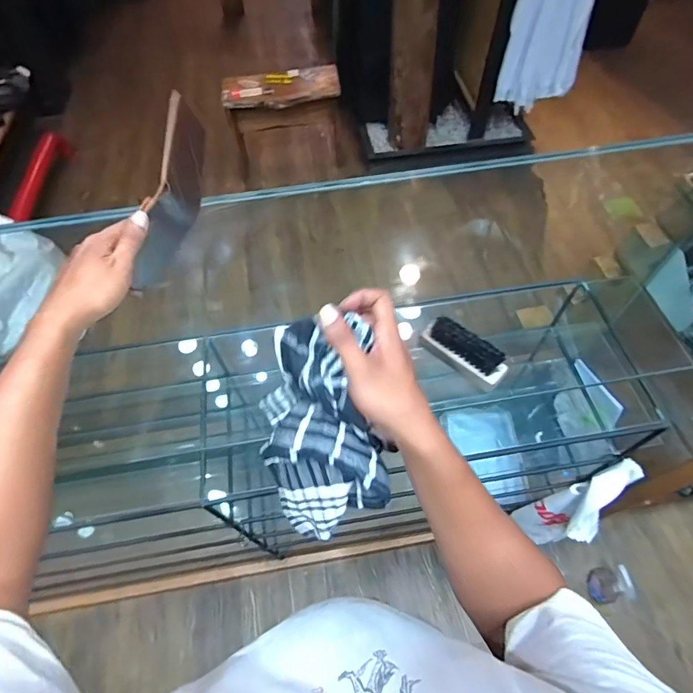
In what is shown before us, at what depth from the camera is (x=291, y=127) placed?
90.76 inches

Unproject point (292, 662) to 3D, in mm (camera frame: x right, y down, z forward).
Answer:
(-48, 283, 378)

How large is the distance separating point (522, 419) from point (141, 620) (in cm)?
138.2

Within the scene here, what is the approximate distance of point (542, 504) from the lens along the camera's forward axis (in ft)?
3.63

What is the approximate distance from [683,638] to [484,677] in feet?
4.99

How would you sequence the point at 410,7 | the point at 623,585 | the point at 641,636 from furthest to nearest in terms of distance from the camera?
the point at 410,7 > the point at 641,636 > the point at 623,585

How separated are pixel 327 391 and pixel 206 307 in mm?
1818

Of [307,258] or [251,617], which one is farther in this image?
[307,258]

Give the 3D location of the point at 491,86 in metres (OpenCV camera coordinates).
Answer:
(0.732, -1.317, 2.180)

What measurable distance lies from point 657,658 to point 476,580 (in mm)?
1422

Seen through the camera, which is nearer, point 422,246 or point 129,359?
point 129,359

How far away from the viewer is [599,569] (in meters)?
1.33

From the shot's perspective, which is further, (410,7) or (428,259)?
(428,259)

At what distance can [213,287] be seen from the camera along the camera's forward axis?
206.6cm

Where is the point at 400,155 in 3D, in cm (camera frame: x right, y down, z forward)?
(30.3, -107.9, 241.8)

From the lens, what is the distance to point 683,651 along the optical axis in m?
1.29

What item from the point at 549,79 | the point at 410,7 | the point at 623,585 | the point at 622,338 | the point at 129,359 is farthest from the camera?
the point at 549,79

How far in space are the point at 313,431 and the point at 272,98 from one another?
2.12 meters

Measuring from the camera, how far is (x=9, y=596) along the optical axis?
316mm

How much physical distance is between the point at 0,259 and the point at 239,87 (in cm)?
130.4

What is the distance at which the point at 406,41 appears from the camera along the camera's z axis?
77.49 inches

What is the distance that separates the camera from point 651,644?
131.3 cm

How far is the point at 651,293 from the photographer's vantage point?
0.99 metres
